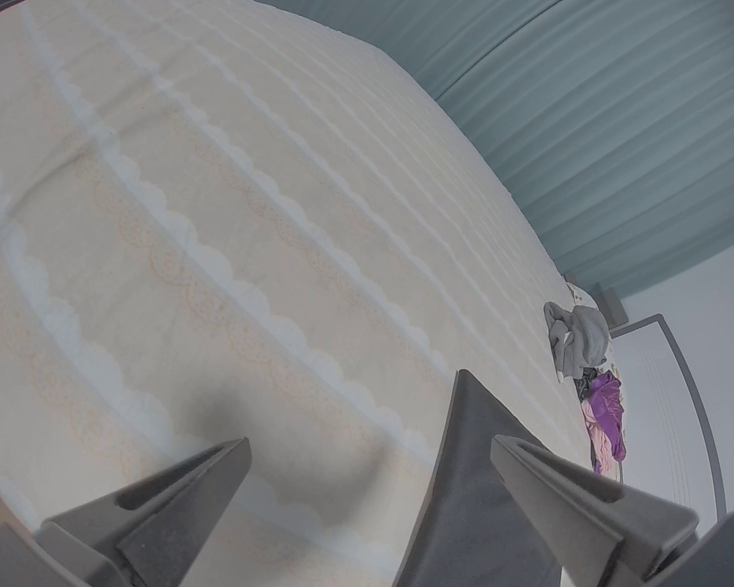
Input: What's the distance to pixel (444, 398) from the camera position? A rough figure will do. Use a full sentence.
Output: In camera coordinates, pixel (444, 398) has a depth of 8 in.
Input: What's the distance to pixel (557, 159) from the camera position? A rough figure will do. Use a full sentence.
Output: In camera coordinates, pixel (557, 159) has a depth of 45 in.
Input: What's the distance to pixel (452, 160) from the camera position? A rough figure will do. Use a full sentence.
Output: In camera coordinates, pixel (452, 160) has a depth of 23 in.
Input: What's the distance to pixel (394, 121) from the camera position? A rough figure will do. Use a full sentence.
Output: In camera coordinates, pixel (394, 121) has a depth of 17 in.
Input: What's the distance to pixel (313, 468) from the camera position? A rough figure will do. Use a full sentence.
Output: In camera coordinates, pixel (313, 468) has a depth of 5 in.
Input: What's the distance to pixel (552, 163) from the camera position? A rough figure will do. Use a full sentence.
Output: In camera coordinates, pixel (552, 163) has a depth of 46 in.
